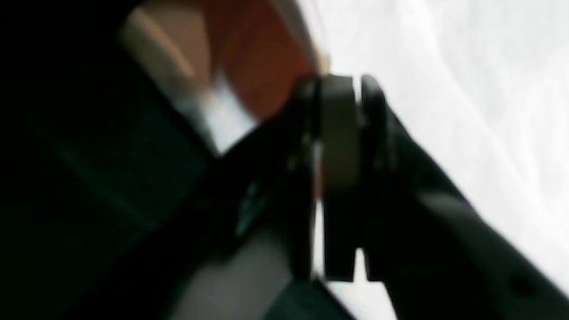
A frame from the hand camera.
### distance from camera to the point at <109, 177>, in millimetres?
135 mm

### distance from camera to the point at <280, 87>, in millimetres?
144 mm

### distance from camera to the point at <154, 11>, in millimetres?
139 mm

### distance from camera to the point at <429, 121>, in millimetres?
178 mm

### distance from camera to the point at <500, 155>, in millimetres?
193 mm

